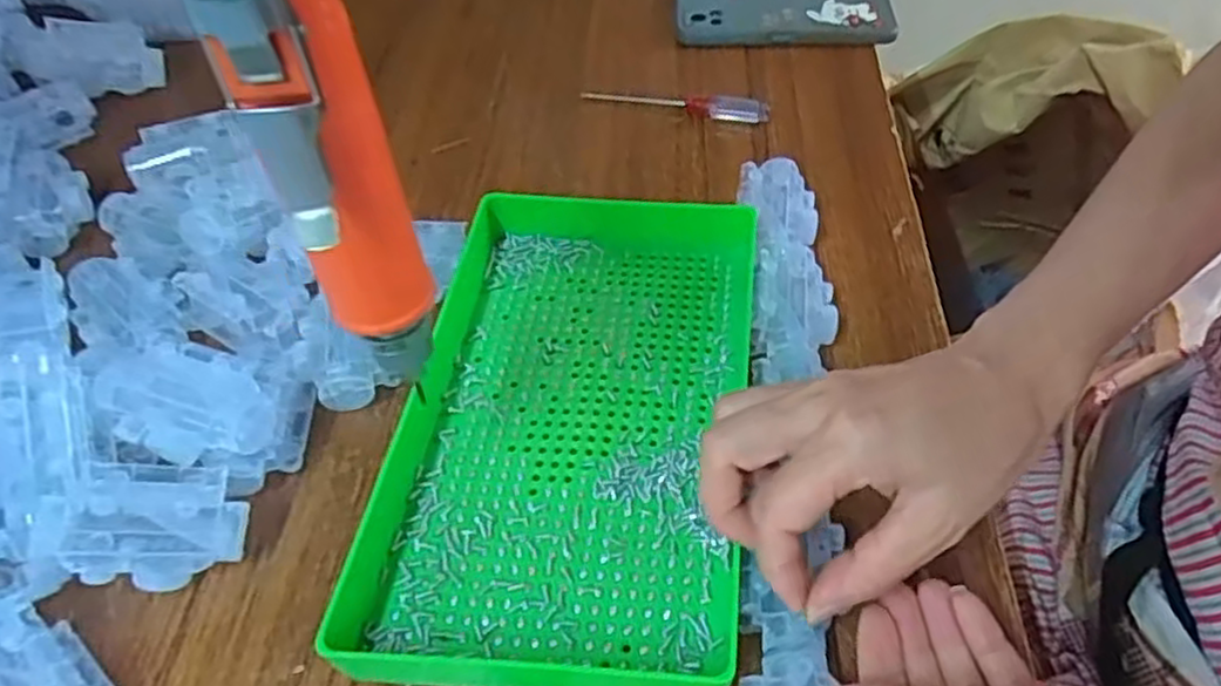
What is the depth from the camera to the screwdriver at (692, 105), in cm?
56.8
